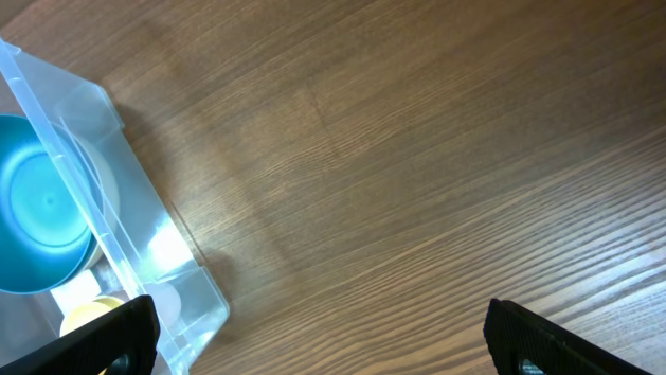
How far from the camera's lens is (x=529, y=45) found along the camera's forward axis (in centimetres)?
35.5

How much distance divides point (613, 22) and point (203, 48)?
442 millimetres

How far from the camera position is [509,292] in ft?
1.197

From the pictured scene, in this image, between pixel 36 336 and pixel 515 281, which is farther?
pixel 36 336

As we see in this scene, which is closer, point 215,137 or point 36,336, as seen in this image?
point 215,137

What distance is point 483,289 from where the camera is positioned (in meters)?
0.369

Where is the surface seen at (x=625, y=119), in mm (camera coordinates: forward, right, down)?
(343, 293, -68)

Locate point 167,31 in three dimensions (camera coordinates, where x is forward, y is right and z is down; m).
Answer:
(0.419, -0.204, -0.193)

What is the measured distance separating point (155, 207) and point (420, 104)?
332 millimetres

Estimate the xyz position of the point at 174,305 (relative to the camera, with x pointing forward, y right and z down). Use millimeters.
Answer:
(345, -161, 120)

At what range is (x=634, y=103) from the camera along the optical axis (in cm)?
34.1

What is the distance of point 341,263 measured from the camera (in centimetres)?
39.3

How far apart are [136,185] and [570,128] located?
477mm

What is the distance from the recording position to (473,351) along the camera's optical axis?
37.2 cm

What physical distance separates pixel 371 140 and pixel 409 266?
146mm

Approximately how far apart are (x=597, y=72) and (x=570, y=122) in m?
0.055

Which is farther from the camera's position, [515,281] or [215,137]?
[215,137]

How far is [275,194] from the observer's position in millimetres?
403

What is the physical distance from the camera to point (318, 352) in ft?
1.312

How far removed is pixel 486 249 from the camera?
1.205 feet

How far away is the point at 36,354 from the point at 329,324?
0.363m
